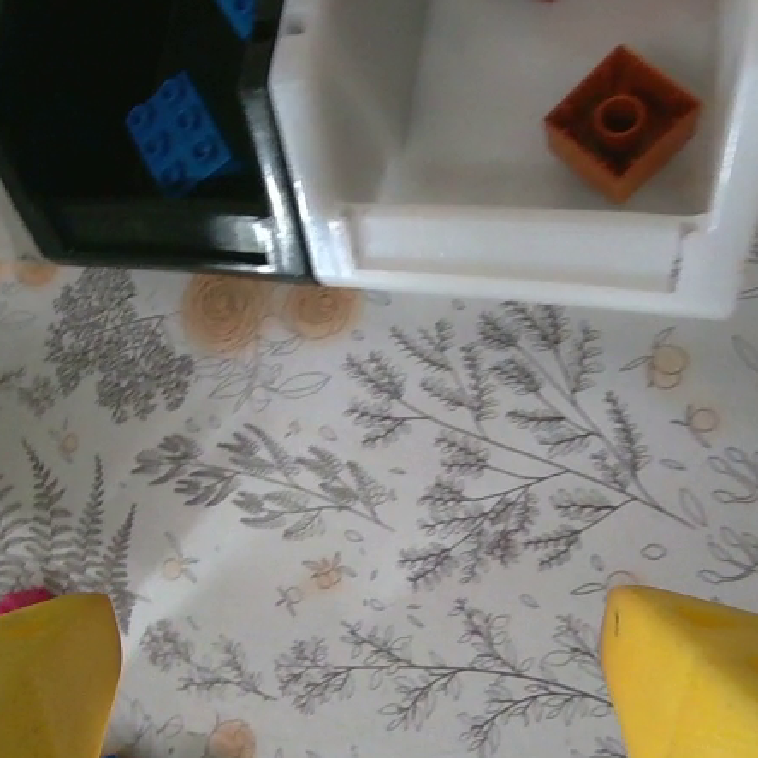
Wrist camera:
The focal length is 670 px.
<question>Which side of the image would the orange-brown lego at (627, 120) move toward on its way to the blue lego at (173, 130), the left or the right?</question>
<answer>left</answer>
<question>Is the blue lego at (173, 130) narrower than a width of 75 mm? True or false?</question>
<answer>true</answer>
